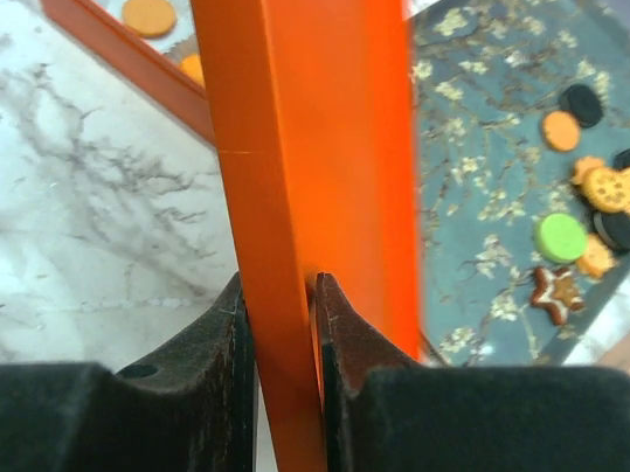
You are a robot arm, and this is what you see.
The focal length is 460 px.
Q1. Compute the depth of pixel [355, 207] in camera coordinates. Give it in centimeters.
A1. 19.3 cm

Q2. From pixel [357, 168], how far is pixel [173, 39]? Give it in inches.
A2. 10.1 in

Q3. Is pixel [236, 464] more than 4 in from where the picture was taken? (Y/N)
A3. N

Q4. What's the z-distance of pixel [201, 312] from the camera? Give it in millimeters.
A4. 322 mm

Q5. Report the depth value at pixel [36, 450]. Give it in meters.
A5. 0.031 m

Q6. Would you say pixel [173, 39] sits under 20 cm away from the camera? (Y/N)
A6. N

